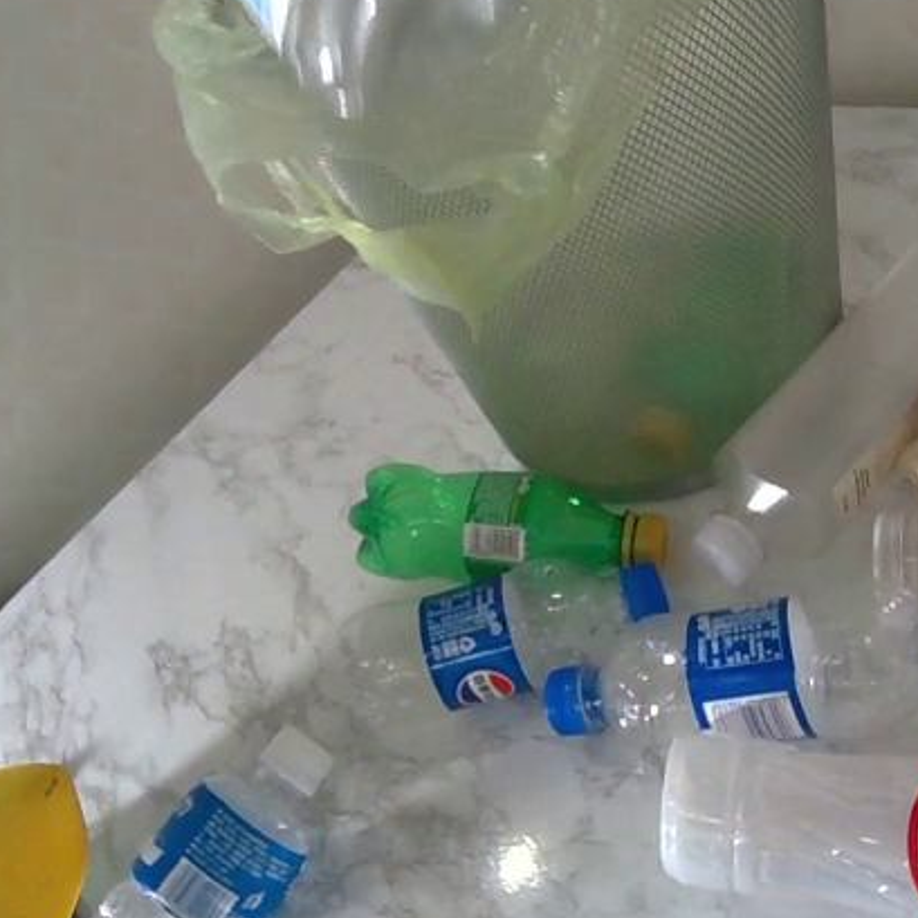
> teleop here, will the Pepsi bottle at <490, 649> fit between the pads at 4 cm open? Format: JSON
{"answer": false}
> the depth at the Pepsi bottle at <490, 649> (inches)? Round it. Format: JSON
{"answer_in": 16}
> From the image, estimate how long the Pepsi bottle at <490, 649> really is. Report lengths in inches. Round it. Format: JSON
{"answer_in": 6}
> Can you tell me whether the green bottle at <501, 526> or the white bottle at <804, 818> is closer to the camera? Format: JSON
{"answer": "white bottle"}
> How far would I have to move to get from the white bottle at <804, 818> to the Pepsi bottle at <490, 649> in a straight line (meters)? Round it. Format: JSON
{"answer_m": 0.15}
